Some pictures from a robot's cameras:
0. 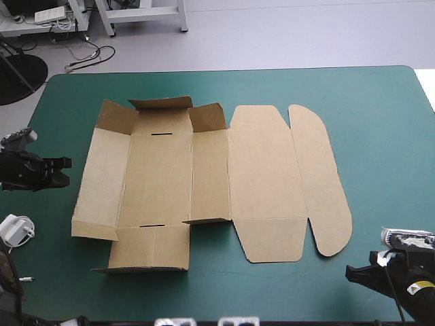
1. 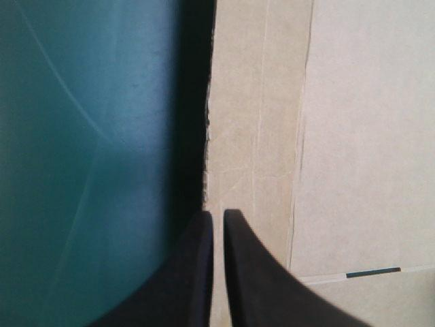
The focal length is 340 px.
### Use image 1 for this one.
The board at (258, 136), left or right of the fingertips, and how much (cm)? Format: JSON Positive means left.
{"left_cm": -3.0}

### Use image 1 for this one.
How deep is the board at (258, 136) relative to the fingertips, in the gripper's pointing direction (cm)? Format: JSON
{"answer_cm": 11.7}

